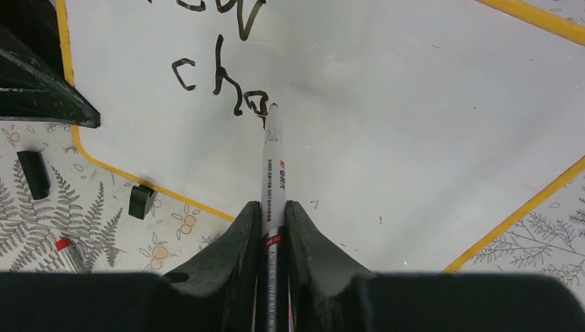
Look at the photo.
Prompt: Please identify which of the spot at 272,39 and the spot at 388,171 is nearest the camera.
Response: The spot at 272,39 sits closer.

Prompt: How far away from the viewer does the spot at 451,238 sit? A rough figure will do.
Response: Approximately 10 in.

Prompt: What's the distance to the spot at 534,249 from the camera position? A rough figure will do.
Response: Depth: 14 in.

